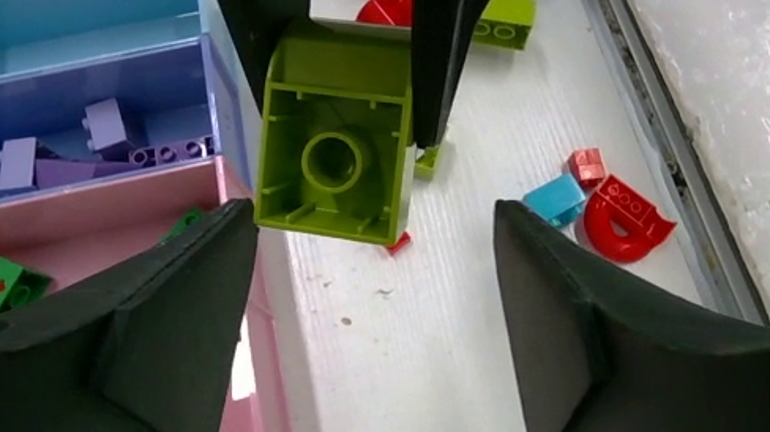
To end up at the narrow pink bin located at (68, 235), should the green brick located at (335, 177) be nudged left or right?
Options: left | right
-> left
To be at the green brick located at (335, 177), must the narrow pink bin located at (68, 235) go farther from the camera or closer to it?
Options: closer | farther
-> closer
